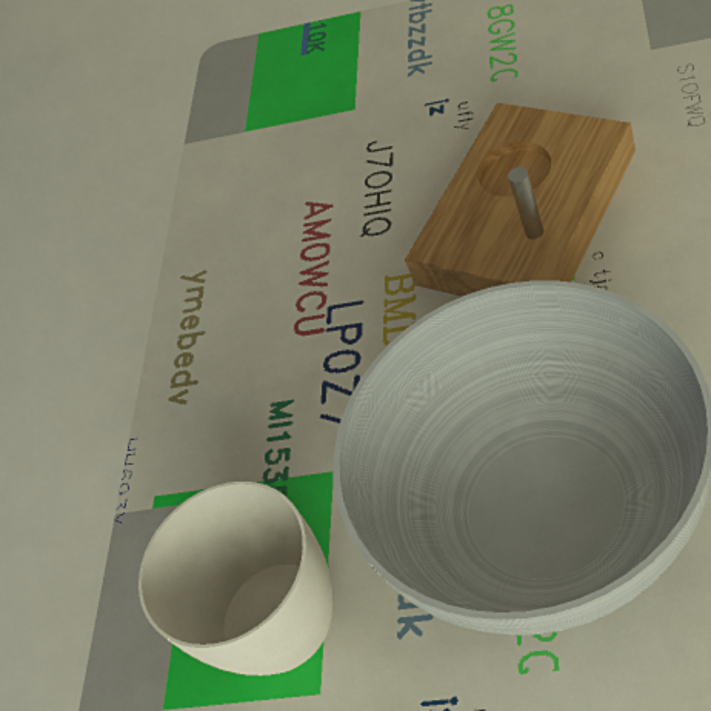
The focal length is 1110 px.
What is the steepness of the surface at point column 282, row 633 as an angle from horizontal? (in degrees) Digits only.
87
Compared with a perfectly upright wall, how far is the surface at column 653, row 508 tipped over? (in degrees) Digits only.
51
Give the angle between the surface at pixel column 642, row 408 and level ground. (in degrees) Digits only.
46
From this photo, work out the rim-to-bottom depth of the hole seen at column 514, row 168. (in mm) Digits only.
6
